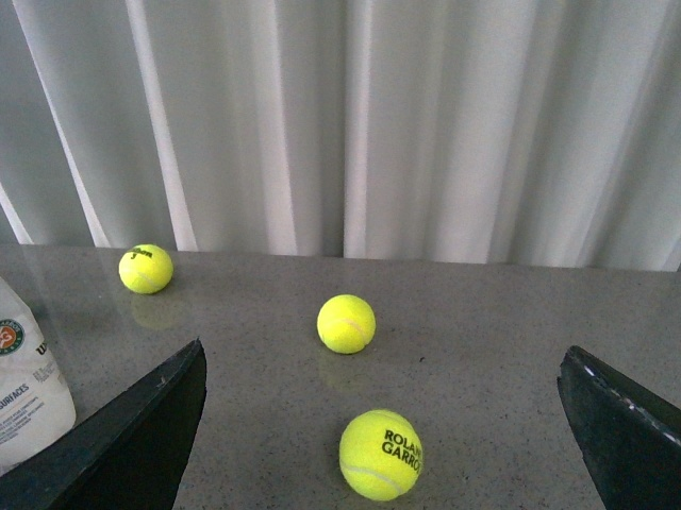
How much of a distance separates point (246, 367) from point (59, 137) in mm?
470

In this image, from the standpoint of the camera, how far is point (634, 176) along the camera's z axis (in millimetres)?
629

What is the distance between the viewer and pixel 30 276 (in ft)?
2.09

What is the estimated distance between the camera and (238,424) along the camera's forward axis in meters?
0.41

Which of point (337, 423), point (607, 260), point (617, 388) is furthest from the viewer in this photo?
point (607, 260)

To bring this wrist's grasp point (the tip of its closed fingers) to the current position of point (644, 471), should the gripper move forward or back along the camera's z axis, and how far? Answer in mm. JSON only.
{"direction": "back", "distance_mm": 25}

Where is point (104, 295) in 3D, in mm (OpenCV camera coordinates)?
(-334, 51, 595)

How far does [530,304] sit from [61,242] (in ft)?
2.53

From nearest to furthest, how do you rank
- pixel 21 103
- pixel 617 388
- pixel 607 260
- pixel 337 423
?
pixel 617 388, pixel 337 423, pixel 21 103, pixel 607 260

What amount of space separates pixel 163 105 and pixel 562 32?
0.53m

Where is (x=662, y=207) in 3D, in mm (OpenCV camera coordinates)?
(481, -79, 629)

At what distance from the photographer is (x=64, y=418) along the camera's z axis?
1.204 feet

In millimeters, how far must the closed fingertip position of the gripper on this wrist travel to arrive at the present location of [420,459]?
278

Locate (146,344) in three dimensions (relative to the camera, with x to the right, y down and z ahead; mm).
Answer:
(-235, 102, 508)

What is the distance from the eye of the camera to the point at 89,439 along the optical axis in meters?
0.07

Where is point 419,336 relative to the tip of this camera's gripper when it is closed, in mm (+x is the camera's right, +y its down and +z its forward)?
(90, 72, 425)

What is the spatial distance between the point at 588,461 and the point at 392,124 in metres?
0.54

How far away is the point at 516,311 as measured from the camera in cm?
57.3

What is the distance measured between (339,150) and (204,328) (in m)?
0.32

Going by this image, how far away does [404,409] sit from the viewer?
0.43m

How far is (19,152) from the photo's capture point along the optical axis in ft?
2.09

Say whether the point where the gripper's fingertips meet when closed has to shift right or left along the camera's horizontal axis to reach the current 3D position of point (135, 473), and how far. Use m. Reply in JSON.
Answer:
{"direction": "left", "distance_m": 0.043}

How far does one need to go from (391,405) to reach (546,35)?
487 millimetres

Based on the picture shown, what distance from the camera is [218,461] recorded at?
1.226 ft

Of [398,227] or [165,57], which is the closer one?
[165,57]

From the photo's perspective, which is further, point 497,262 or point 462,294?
point 497,262
